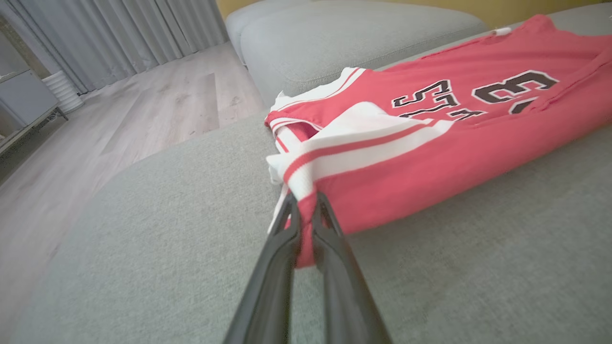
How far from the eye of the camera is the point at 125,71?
2792 millimetres

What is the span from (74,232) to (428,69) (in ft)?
1.525

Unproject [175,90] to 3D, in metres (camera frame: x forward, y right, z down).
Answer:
(1.871, -1.060, -0.755)

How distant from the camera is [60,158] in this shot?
1403 millimetres

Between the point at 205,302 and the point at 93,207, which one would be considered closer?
the point at 205,302

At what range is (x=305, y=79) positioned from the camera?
0.509 metres

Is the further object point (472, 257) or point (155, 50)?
point (155, 50)

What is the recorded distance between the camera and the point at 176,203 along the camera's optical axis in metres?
0.227

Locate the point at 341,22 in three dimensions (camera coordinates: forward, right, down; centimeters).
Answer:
(66.3, 10.4, -46.5)

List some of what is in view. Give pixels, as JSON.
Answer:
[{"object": "red cloth", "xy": [430, 152]}]

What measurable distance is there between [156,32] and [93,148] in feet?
6.898

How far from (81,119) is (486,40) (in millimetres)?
2748

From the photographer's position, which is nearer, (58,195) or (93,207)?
(93,207)

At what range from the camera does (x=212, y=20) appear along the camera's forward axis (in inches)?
110.32

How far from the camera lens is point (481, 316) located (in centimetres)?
11.0

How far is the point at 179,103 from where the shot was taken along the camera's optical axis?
1.599m

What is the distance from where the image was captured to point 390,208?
119mm

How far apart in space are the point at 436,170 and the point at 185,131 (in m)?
1.361
